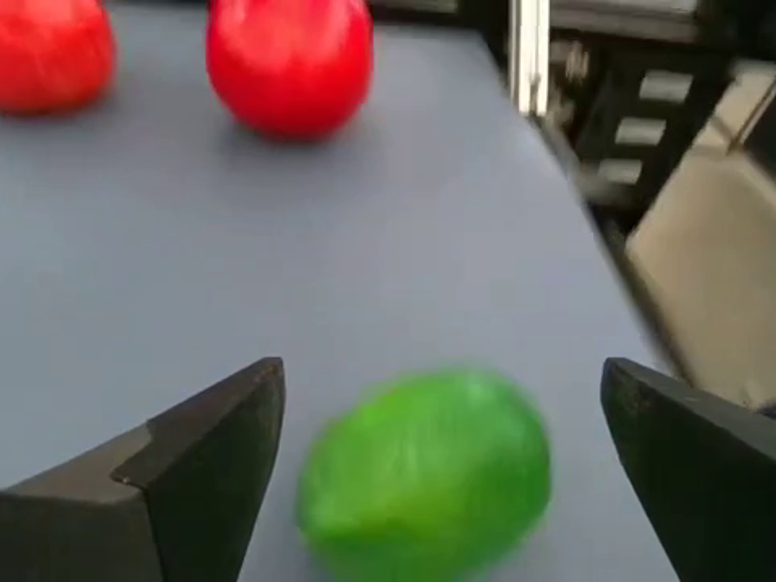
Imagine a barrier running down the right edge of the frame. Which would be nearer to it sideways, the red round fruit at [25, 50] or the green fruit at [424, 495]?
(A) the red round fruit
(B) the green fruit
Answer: B
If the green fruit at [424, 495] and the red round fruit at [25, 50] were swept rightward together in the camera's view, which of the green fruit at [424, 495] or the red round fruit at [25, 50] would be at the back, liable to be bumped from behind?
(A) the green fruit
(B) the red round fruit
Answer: B
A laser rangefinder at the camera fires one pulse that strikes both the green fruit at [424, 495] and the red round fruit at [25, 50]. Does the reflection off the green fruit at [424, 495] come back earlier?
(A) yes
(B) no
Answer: A
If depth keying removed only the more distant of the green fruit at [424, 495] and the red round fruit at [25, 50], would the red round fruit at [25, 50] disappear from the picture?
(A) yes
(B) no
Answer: A
